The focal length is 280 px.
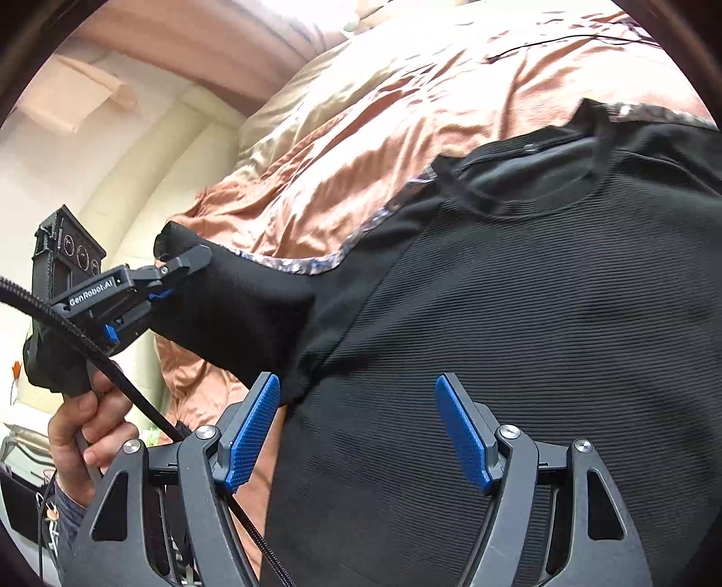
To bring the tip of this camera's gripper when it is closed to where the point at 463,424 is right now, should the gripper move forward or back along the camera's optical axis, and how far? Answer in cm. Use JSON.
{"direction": "back", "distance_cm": 4.4}

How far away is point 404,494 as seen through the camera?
17.4 cm

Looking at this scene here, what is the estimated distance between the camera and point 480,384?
17.9cm

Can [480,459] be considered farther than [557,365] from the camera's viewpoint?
No

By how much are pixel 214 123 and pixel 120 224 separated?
2.539ft

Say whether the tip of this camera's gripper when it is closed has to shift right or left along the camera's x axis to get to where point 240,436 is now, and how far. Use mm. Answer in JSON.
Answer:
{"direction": "left", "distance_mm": 37}

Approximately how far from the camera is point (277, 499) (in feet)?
0.809

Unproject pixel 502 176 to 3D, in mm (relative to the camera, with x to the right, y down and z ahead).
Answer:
(138, -128, 228)

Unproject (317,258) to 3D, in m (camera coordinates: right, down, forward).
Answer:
(-0.062, -0.079, 0.426)

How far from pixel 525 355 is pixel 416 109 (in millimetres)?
403

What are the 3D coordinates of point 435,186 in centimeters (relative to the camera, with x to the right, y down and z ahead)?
(8.4, -13.5, 28.6)

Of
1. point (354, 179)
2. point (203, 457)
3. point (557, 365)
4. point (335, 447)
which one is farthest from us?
point (354, 179)

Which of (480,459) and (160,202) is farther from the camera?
(160,202)

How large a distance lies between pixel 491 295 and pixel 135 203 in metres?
1.265

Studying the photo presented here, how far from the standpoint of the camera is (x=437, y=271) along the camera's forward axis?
248 millimetres

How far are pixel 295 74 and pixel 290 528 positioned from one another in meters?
1.490

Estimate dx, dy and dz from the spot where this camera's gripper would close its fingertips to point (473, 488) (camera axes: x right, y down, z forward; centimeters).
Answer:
(7.2, 7.6, 1.8)

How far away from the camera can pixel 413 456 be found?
18.5 cm

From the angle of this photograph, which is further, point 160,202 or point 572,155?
point 160,202

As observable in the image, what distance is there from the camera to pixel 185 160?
1.027 m

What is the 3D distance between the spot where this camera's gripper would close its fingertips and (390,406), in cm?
10.0

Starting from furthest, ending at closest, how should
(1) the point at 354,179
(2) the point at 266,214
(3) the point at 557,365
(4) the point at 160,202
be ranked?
(4) the point at 160,202, (2) the point at 266,214, (1) the point at 354,179, (3) the point at 557,365

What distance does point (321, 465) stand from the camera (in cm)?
23.5

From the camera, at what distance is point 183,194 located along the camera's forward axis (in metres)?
0.994

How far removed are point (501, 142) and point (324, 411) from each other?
0.328 meters

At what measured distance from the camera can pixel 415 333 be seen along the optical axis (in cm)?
23.6

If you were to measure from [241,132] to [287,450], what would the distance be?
121.2 cm
